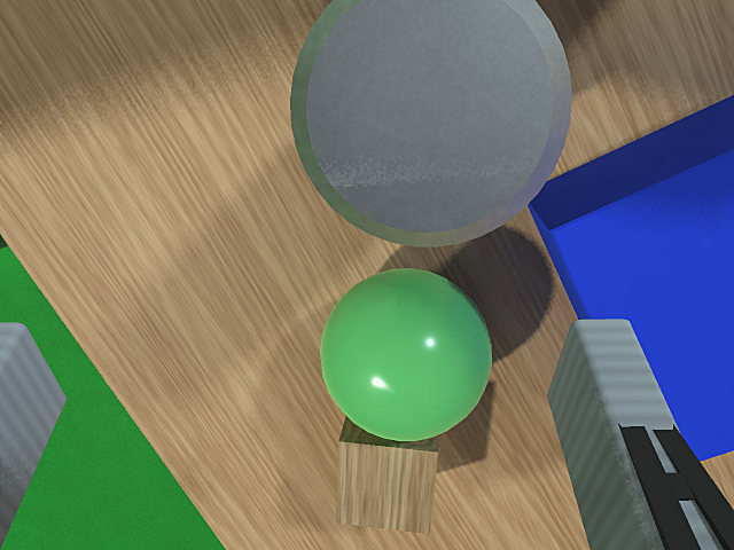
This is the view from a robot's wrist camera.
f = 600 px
[request] Distance, the cube at (385, 480) to the box at (658, 259)? In cm, please. Leave out the unit.
[reply] 13.7
[request] Not the pixel distance, the real one: how far is the ball at (406, 354) from the can at (430, 114)? In cm, please. Leave out the unit.
[reply] 10.8
[request] Which has more distance from the camera: the ball at (406, 354) or the can at (430, 114)?
[reply] ball
[request] Can you tell me which is farther away, the spot at (473, 489) or the box at (658, 259)?
[reply] spot at (473, 489)
[request] Estimate depth: the cube at (385, 480). In cm, please. Leave out the unit.
[reply] 24.5
[request] In this picture, how far from the camera is the spot at (365, 183)? In cm, please. Leave out the unit.
[reply] 11.4
[request] What's the distance to the spot at (356, 544) from the camera position? In cm, please. Leave out the unit.
[reply] 30.7
